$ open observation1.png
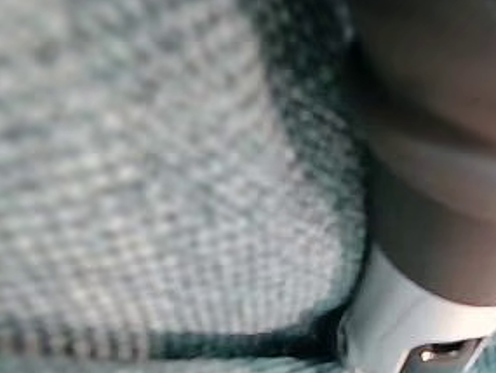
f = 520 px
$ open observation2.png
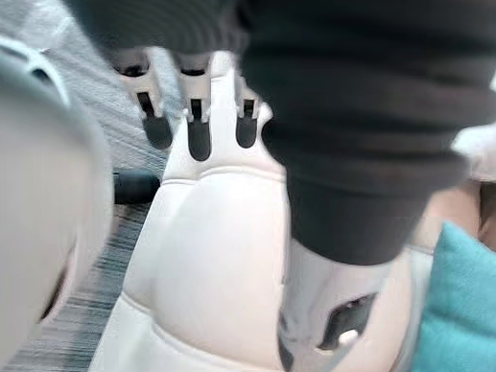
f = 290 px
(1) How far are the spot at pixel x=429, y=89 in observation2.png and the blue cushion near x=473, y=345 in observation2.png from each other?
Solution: 42.1cm
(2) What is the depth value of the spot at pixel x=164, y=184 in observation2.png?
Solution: 47.1cm
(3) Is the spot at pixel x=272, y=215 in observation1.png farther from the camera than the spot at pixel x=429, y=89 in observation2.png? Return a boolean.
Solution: True
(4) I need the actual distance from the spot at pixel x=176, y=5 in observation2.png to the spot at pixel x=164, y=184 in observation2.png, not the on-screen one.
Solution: 42.6cm
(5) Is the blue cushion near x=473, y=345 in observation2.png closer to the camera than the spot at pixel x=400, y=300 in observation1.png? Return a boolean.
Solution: False
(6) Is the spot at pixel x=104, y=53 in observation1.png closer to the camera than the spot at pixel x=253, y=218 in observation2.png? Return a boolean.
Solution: True
